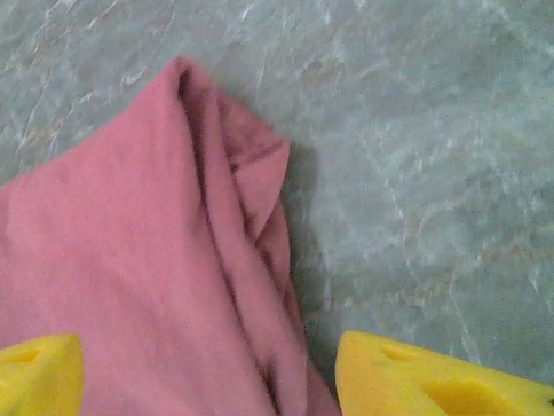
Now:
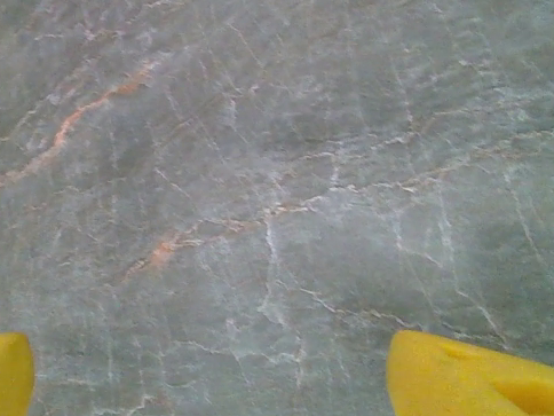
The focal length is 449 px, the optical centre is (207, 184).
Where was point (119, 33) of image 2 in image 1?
[54, 135]
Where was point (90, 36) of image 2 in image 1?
[23, 139]
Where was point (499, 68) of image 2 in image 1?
[494, 147]
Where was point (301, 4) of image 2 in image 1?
[247, 86]
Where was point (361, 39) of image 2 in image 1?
[324, 123]
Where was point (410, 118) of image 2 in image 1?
[400, 215]
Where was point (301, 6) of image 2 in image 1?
[248, 88]
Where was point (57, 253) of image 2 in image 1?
hidden
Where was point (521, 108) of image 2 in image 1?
[530, 194]
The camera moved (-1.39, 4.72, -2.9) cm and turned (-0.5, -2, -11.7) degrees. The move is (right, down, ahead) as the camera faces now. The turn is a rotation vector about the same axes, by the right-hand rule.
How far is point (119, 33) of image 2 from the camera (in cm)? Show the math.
In image 1: (54, 135)
Lens distortion: small
Corrected for the turn = (54, 135) rotated by (0.5, 2, 11.7) degrees = (84, 103)
Disparity in y = 103 - 33 = 70 px
Pixels from centre = 103 - 184 = -81 px
Depth = (focal length · move down - pixels from centre · move ahead) / disparity = (449 · 4.72 - (-81) · (-2.9)) / 70 = (2119.28 - 234.9) / 70 = 1884.38 / 70 = 26.9 cm
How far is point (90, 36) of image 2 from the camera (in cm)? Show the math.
In image 1: (23, 139)
Lens distortion: small
Corrected for the turn = (23, 139) rotated by (0.5, 2, 11.7) degrees = (54, 101)
Disparity in y = 101 - 36 = 65 px
Pixels from centre = 101 - 184 = -83 px
Depth = (focal length · move down - pixels from centre · move ahead) / disparity = (449 · 4.72 - (-83) · (-2.9)) / 65 = (2119.28 - 240.7) / 65 = 1878.58 / 65 = 28.9 cm
